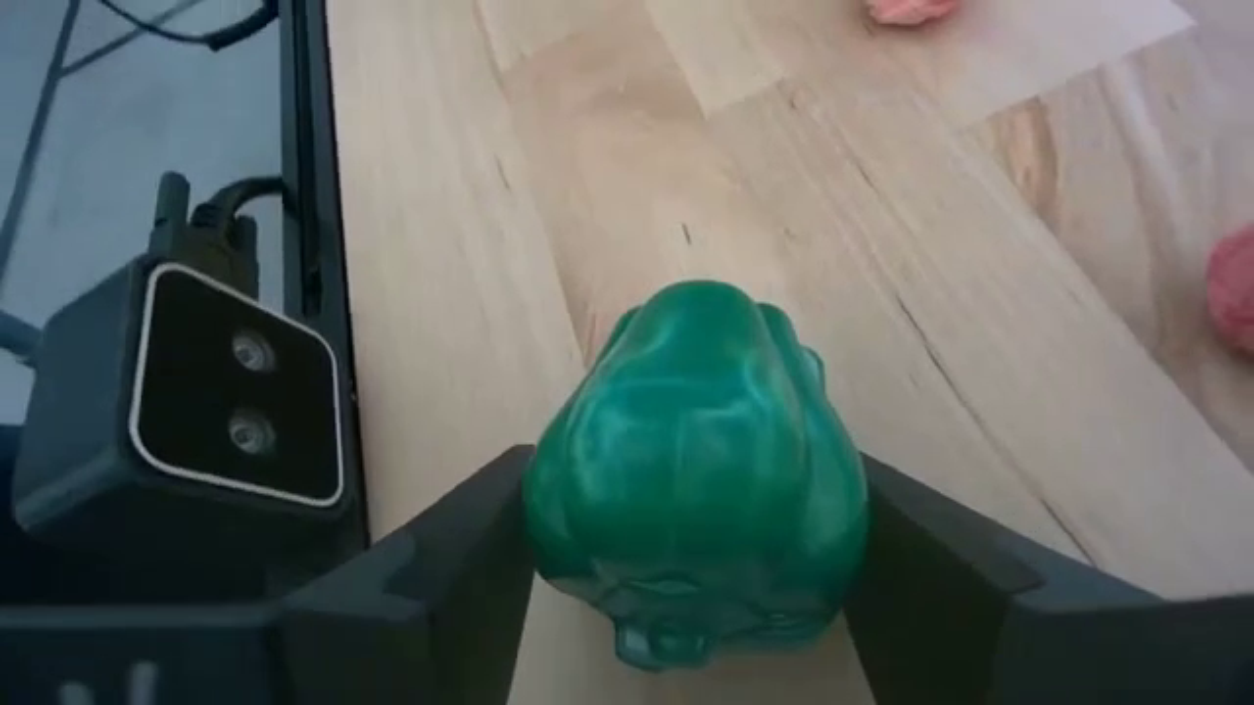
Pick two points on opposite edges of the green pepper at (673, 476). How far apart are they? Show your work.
True size ≈ 4.3 cm
Endpoints: (525, 511), (850, 436)
Size in pixels = √((850 - 525)² + (511 - 436)²) = 334 px
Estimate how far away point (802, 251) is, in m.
0.131
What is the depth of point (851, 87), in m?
0.143
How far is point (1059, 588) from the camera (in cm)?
6.0
